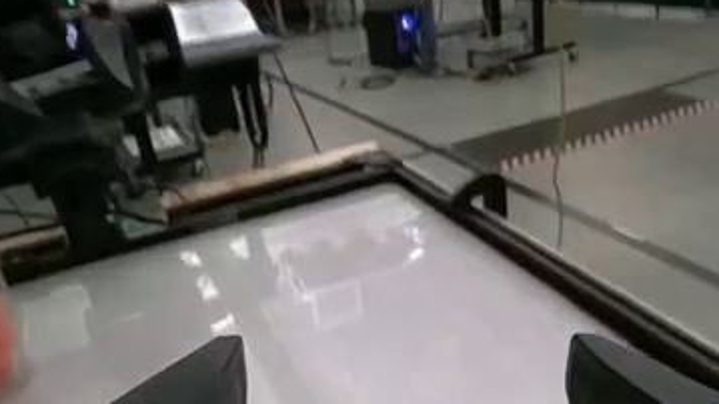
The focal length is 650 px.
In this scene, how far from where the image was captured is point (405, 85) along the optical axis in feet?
16.600

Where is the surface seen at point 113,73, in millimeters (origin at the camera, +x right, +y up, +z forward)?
(-154, 80, 408)

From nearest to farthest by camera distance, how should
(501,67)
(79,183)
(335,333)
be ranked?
(335,333)
(79,183)
(501,67)

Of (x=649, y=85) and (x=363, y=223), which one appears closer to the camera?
(x=363, y=223)

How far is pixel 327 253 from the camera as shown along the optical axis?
2.169 feet

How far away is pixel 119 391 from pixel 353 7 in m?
6.171

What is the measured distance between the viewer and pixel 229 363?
92mm

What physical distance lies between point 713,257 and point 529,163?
3.713ft

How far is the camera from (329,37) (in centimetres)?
651.3

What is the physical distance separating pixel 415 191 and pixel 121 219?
13.58 inches

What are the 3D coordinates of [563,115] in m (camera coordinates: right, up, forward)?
(1.190, 0.502, 3.873)

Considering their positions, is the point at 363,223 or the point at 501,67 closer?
the point at 363,223

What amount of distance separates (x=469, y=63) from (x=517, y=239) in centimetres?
464.8

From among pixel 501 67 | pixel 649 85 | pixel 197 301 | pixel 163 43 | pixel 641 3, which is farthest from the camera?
pixel 641 3

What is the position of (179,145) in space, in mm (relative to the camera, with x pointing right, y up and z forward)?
(-940, 293, 3400)

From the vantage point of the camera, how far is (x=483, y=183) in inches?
27.76

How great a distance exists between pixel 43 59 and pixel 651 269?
7.148 feet

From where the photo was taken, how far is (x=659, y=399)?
79 mm

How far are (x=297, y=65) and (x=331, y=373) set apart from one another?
19.263ft

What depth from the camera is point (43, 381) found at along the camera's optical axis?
510 millimetres

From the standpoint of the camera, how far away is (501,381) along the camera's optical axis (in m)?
0.442

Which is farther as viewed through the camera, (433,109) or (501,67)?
(501,67)

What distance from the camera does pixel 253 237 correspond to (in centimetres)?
72.3
